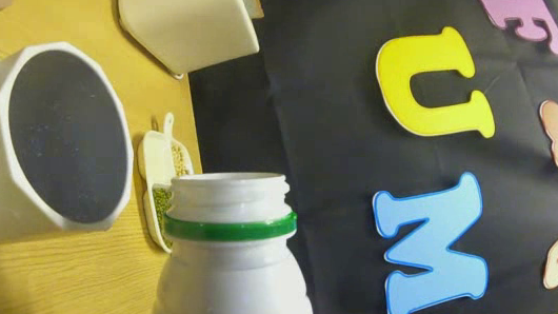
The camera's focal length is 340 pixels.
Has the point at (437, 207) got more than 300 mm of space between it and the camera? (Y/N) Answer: Y
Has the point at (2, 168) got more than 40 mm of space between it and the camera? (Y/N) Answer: Y
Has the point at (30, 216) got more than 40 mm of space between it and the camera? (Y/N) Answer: Y
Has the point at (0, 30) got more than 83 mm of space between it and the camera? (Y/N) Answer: Y
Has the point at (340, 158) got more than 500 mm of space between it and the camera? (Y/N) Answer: Y
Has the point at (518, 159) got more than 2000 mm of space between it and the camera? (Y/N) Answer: N
